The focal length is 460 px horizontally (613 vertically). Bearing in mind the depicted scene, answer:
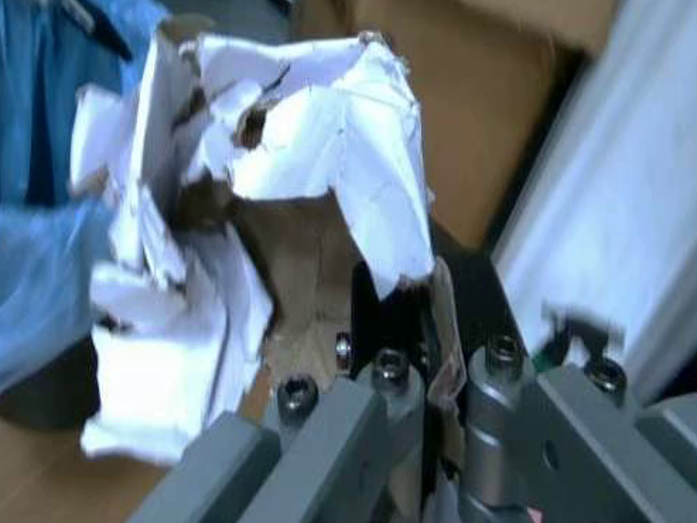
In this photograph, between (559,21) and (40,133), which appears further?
(559,21)

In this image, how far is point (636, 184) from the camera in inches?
21.70

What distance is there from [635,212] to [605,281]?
7.9 cm

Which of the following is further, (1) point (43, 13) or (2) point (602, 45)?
(2) point (602, 45)

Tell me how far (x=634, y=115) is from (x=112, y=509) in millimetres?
682

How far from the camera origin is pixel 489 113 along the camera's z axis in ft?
2.31

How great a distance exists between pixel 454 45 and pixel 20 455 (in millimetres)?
641

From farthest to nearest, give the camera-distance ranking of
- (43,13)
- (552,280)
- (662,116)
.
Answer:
(552,280)
(662,116)
(43,13)

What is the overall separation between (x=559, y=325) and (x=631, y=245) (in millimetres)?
127

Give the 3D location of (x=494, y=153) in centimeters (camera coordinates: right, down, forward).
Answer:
(24.1, -13.4, 74.3)

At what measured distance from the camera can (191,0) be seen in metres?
1.25

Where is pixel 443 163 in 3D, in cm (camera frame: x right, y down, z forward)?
(15.6, -12.0, 73.9)

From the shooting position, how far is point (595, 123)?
60.2 cm

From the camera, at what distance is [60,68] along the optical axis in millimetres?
420

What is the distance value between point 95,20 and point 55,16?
3.2 cm

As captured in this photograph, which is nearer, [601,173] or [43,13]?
[43,13]

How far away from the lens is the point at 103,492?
0.49m

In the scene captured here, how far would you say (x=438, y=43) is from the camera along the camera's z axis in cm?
63.3

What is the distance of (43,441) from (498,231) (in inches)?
28.11

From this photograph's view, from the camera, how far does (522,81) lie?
0.68 meters

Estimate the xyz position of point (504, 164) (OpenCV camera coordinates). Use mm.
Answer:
(263, -122, 759)

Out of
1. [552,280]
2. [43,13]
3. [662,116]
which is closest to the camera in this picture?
[43,13]

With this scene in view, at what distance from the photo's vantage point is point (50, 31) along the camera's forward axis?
1.325ft
